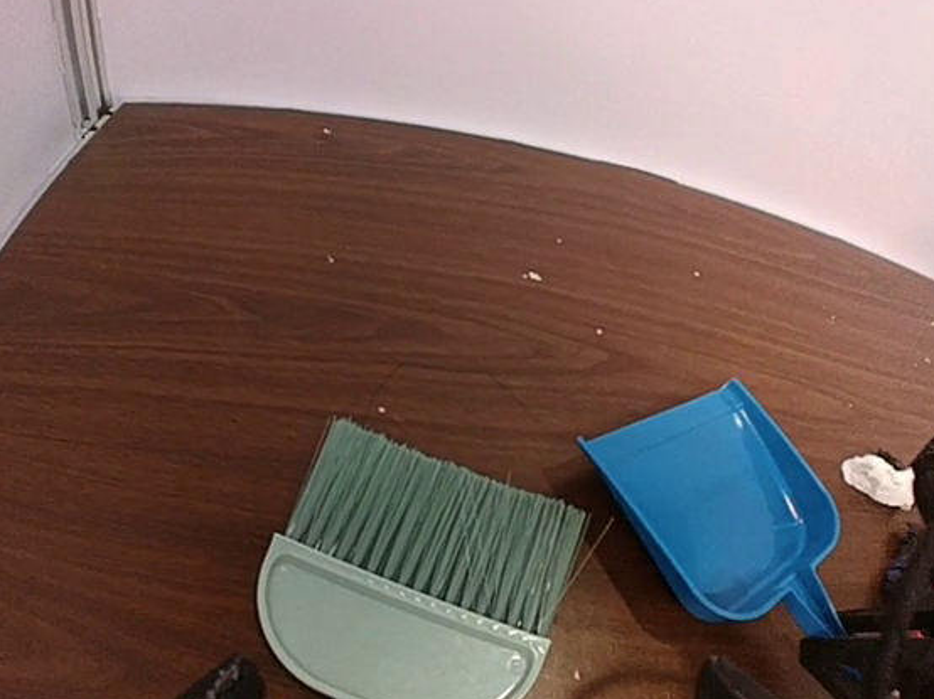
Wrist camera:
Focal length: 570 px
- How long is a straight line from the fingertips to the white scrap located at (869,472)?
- Roughly 0.337 metres.
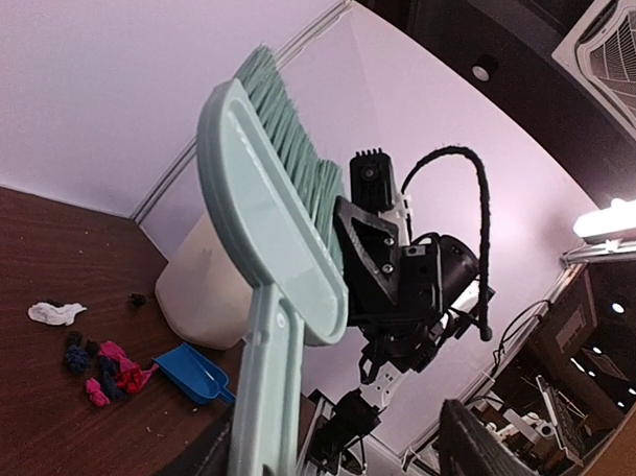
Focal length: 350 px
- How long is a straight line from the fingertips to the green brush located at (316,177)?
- Roughly 0.118 metres.
